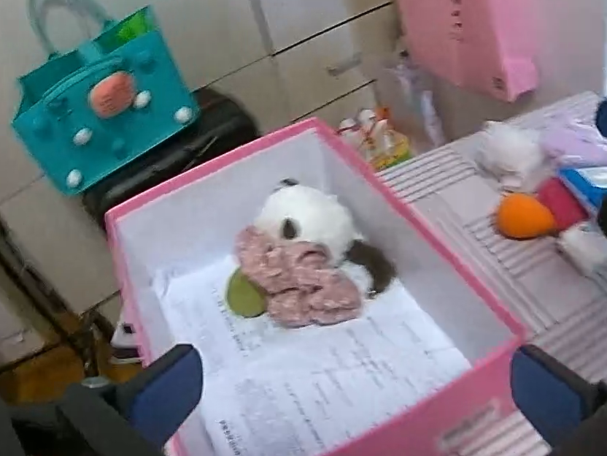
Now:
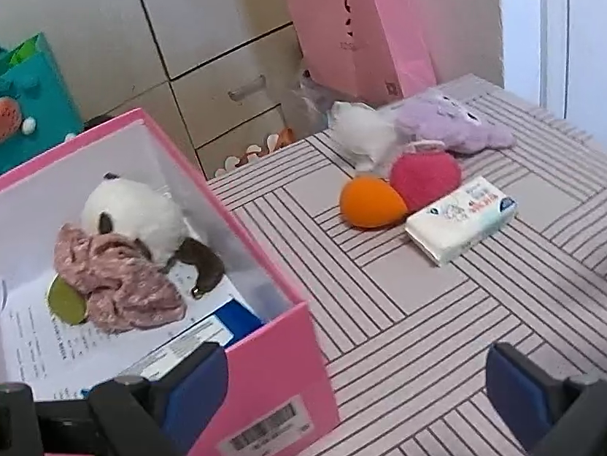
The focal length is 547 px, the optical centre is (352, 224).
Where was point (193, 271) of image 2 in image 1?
[364, 272]
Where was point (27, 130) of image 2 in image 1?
[140, 104]
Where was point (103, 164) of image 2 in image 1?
[275, 168]
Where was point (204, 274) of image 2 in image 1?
[379, 277]
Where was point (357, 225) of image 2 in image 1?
[512, 236]
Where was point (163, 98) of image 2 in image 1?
[266, 71]
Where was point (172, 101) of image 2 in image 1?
[274, 74]
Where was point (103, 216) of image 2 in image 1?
[288, 222]
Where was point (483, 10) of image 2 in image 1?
[592, 21]
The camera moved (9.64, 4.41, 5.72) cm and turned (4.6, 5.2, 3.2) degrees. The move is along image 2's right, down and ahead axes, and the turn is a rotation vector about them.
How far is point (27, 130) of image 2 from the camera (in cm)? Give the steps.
In image 1: (140, 104)
Lens distortion: too large to triangulate
Depth by eye: about 79.0 cm
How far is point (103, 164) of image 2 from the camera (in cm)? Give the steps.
In image 1: (275, 168)
Lens distortion: too large to triangulate
Depth by eye: about 42.8 cm
